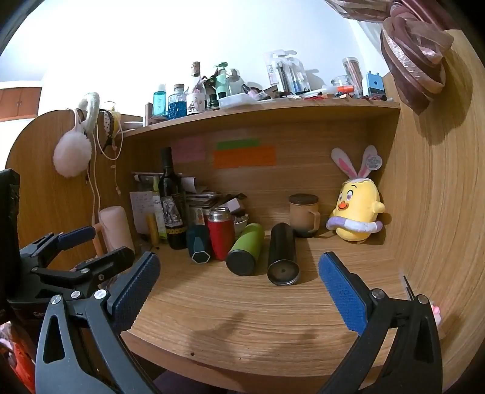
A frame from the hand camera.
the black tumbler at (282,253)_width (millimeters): 57
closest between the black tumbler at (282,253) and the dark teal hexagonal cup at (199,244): black tumbler
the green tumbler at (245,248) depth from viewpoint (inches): 15.0
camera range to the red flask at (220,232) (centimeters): 43.2
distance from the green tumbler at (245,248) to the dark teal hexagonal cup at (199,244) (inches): 5.0
